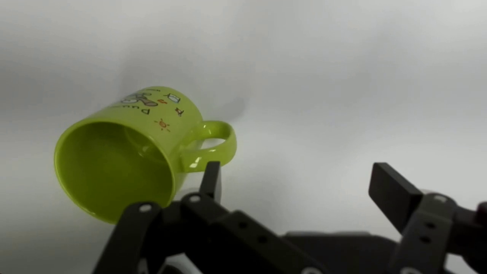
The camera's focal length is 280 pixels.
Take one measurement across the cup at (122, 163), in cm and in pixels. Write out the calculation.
True size ≈ 11.9 cm
Endpoints: (66, 193), (204, 120)
Apparent size = √((204 - 66)² + (193 - 120)²) = 156 px
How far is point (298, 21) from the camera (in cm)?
23.1
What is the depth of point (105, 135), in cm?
24.9
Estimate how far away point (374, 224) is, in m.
0.310
